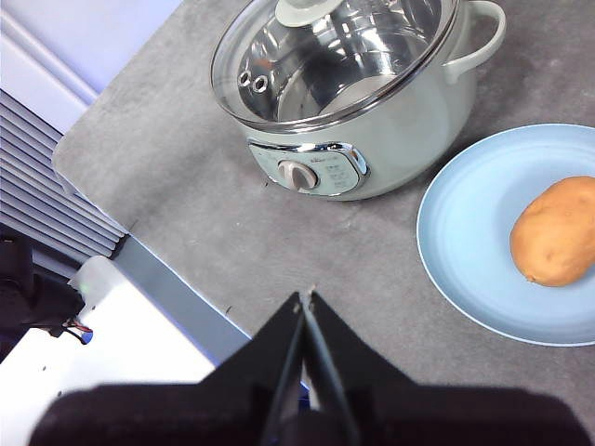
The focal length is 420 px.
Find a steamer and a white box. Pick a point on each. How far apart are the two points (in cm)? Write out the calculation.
Steamer: at (354, 122), depth ≈ 33.9 cm
White box: at (101, 345), depth ≈ 51.1 cm
Gap in the image plane ≈ 36.8 cm
Depth gap = 51.1 - 33.9 = 17.2 cm
Straight-line distance = √(gap in the image plane² + depth gap²) = √(36.8² + 17.2²) = 40.6 cm
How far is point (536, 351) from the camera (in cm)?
32.6
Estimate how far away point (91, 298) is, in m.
0.56
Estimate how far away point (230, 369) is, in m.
0.08
